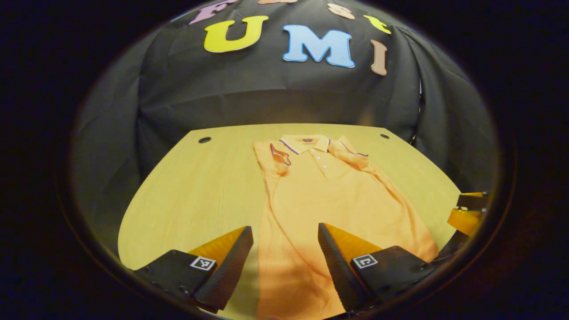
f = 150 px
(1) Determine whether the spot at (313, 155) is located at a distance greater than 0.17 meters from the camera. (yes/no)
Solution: yes
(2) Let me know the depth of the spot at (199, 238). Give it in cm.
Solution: 18.8 centimeters
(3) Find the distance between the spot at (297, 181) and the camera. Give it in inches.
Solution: 12.9 inches
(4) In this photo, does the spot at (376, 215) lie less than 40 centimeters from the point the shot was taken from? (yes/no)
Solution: yes
